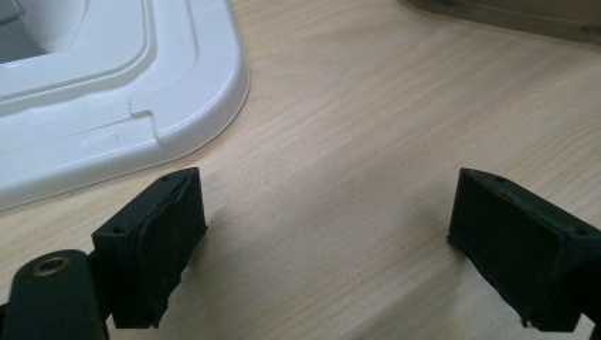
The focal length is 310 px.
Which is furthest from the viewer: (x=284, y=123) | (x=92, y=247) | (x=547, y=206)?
(x=284, y=123)

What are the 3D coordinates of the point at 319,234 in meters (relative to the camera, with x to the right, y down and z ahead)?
(0.006, 0.021, 0.103)

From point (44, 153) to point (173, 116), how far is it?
0.045 meters

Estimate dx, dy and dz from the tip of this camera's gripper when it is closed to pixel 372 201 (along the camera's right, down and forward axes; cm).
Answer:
(1.5, 0.4, -0.6)

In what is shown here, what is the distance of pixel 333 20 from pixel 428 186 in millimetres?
95

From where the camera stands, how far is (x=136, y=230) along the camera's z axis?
0.202ft

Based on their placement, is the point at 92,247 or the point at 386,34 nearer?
the point at 92,247

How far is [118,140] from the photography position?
0.107 meters

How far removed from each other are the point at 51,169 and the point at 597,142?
0.201 m

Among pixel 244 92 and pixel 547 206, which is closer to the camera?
pixel 547 206

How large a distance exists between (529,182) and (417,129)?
44 mm

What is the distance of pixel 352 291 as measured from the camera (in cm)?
9.4

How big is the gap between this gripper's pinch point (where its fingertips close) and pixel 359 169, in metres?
0.014

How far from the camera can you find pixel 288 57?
14.1 cm

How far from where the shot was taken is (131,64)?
0.407 feet

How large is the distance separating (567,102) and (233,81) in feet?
0.457

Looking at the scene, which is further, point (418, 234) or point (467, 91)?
point (467, 91)

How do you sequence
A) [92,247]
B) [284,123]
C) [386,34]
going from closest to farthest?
[92,247] < [284,123] < [386,34]

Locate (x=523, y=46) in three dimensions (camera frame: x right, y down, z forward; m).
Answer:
(0.106, -0.059, 0.145)

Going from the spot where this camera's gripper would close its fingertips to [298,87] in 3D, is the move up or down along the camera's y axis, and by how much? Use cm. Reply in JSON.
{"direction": "up", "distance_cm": 4.3}

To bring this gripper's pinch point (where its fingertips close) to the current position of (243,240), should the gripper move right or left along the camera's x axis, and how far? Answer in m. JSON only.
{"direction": "left", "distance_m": 0.029}

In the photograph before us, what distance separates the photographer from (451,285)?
95 millimetres

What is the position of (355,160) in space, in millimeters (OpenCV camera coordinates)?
(20, -4, 116)

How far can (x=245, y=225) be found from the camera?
0.104 metres

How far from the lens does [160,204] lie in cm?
7.1

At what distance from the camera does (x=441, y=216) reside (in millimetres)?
106

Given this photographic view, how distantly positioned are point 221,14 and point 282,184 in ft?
0.273
